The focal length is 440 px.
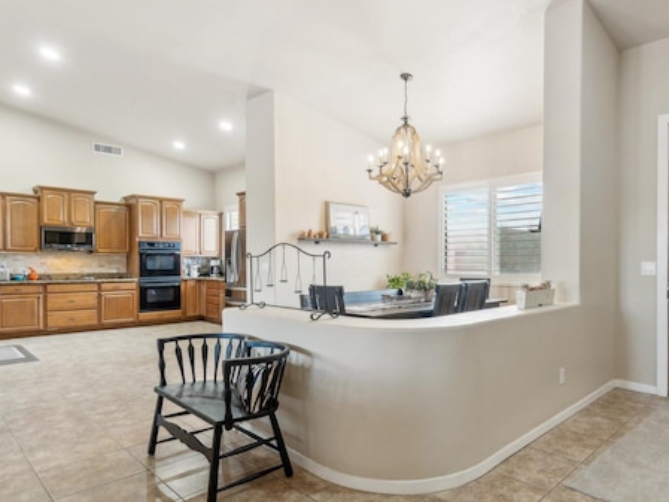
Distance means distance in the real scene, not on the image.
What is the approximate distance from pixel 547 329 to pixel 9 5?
587 cm

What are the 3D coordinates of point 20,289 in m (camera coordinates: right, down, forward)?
(-4.90, 0.64, 7.70)

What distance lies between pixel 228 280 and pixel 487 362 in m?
6.06

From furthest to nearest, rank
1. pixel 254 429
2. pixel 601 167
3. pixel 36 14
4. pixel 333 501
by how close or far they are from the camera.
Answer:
pixel 36 14 > pixel 601 167 > pixel 254 429 > pixel 333 501

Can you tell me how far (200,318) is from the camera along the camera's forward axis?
31.1ft

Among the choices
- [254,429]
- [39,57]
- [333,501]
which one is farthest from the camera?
[39,57]

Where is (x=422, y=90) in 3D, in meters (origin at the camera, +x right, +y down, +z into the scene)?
(1.05, -1.88, 5.23)

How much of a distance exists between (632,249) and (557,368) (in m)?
1.60

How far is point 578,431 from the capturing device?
2832 millimetres

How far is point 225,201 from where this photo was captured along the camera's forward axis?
32.7 ft

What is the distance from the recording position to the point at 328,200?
613cm

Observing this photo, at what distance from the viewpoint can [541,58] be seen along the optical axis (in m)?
4.37

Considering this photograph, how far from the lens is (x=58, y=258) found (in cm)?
864

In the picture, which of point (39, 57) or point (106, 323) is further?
point (106, 323)

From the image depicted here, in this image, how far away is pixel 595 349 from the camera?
3.47 metres

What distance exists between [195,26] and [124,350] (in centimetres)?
422

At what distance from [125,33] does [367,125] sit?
9.75 ft

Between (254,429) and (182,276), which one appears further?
(182,276)

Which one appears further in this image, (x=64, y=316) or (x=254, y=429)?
(x=64, y=316)

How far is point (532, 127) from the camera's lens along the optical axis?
224 inches

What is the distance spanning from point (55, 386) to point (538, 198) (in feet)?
19.0

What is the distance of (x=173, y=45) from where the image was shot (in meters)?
5.03

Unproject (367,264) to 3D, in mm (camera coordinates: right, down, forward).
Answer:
(520, 211, 6690)
